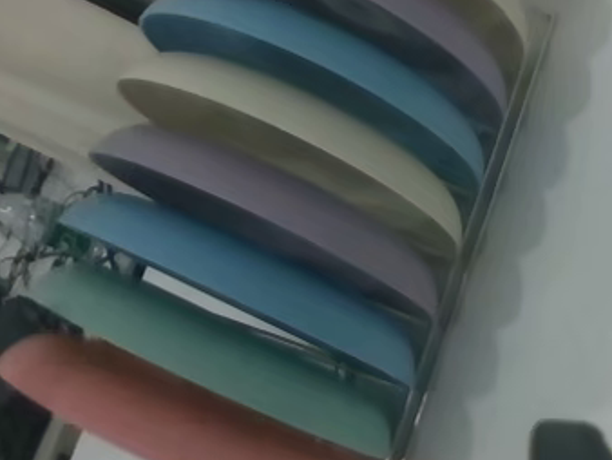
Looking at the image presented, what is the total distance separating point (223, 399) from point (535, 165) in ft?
0.66

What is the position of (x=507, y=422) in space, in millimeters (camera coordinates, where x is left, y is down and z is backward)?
(-95, 91, -513)

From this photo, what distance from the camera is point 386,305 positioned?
0.53 metres

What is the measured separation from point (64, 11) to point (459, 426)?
60.4 cm

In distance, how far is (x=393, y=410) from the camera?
55.8 cm

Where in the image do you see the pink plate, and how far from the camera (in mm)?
[191,430], 498 mm

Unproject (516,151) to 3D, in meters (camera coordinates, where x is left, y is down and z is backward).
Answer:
(-0.114, -0.043, -0.588)

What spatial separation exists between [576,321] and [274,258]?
141 millimetres

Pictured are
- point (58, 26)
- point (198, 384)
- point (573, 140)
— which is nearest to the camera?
point (198, 384)

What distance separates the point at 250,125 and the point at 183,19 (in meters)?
0.06

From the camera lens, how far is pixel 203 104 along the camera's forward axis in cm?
48.9

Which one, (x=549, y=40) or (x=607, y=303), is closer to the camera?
(x=607, y=303)

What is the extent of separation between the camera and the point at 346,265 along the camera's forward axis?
0.49m

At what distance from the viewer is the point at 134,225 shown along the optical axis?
1.609ft

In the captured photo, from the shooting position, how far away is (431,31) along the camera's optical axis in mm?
505

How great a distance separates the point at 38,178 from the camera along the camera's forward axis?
2105 mm

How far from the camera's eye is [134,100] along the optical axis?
1.716 ft

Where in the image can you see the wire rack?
(462, 272)

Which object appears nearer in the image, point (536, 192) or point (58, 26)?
point (536, 192)
